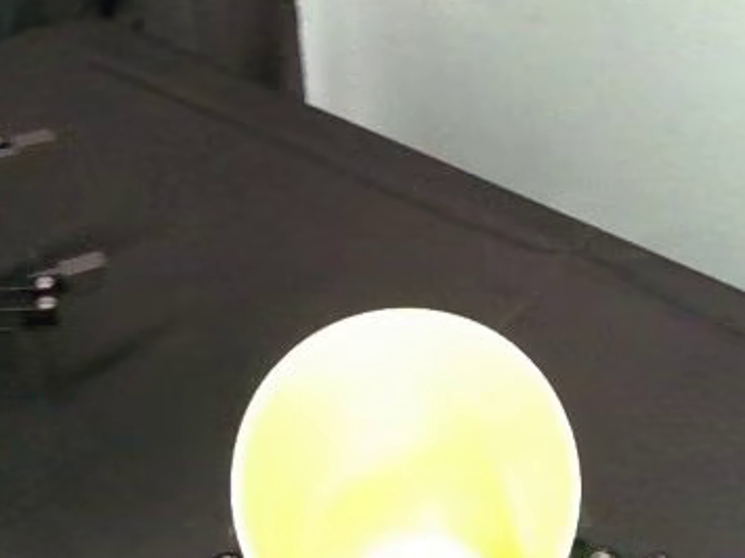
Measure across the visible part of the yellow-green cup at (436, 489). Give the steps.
True size: about 6.3 cm
Edge pixels: (234, 495), (580, 486)
Size in the image = sqrt((580 - 234)^2 + (495 - 486)^2) = 346 px
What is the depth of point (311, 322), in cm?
47.7
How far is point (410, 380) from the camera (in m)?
0.170
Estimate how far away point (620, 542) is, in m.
0.359
